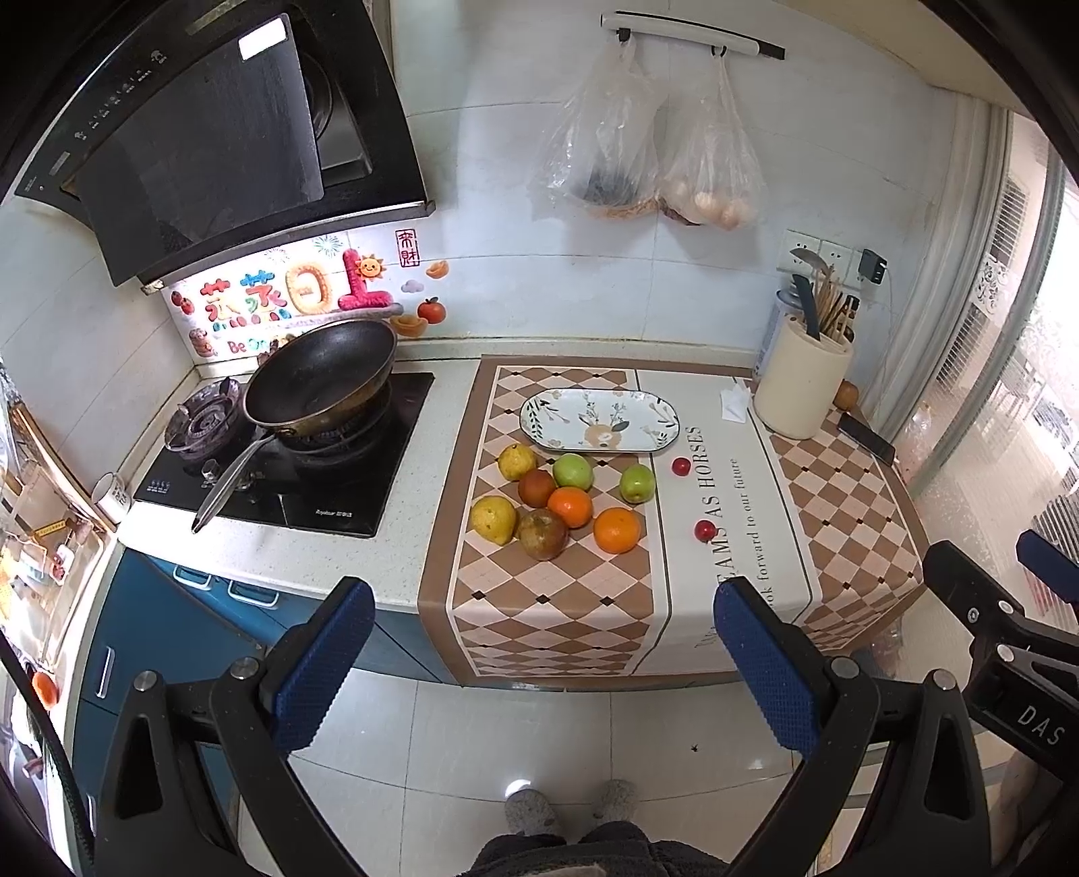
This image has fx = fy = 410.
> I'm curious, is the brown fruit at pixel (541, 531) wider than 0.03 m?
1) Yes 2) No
1) Yes
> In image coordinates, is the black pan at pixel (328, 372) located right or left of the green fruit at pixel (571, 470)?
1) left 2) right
1) left
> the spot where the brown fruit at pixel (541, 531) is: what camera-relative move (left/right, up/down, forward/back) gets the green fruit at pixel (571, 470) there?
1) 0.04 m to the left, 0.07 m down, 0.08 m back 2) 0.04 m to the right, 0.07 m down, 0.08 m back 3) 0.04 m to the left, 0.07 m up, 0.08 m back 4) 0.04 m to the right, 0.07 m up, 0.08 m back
1) 0.04 m to the left, 0.07 m down, 0.08 m back
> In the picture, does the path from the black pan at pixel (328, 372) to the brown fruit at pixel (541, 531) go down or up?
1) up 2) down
2) down
